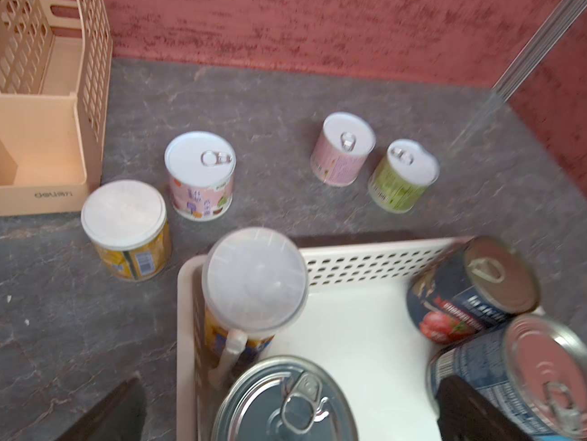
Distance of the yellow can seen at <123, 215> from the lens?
about 26.4 centimeters

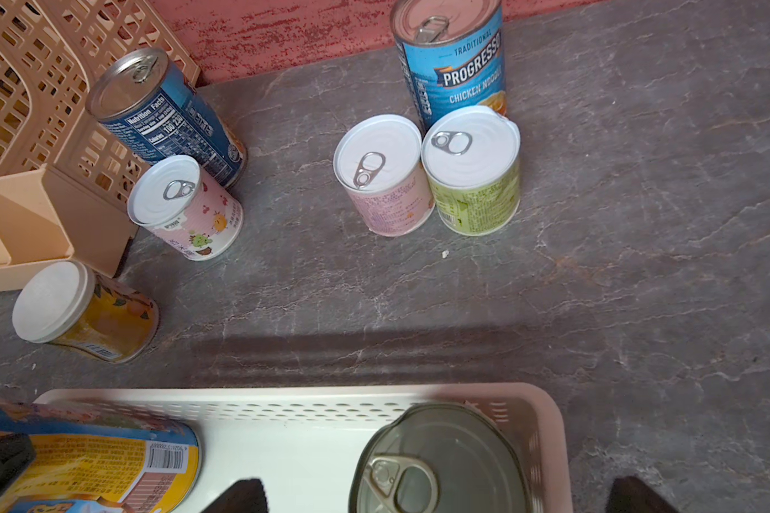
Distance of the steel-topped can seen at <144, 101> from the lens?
about 32.3 centimeters

